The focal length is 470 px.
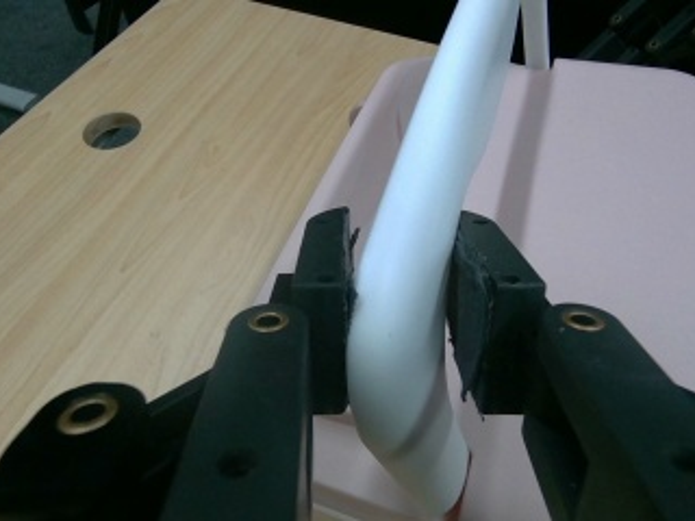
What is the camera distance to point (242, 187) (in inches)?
15.46

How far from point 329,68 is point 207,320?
30.0 cm

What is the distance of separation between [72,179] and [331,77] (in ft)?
0.84

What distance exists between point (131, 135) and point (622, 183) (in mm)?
393

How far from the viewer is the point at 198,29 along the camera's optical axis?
0.52 m

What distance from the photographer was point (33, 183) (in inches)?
15.34

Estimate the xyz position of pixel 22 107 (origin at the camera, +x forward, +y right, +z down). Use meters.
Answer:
(1.344, -0.914, -0.432)

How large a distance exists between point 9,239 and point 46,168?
0.07m

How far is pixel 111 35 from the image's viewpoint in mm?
1305

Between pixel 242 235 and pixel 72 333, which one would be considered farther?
pixel 242 235

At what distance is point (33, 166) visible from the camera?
1.312ft

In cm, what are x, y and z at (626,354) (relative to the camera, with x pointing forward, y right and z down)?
(6.8, 4.1, 1.4)

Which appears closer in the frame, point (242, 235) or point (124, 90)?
point (242, 235)

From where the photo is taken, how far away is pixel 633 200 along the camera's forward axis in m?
0.21

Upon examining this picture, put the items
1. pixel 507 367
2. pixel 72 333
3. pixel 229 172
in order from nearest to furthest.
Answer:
pixel 507 367 < pixel 72 333 < pixel 229 172

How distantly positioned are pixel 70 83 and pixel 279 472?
524 mm

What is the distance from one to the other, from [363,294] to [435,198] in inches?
1.00

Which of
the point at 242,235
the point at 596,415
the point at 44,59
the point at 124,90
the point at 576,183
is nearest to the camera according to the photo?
the point at 596,415

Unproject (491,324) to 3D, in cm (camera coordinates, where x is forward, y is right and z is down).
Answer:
(8.2, 2.5, 1.1)

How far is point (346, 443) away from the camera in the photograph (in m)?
0.15

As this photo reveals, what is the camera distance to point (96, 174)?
1.300ft

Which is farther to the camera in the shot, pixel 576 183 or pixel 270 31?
pixel 270 31

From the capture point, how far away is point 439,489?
116mm
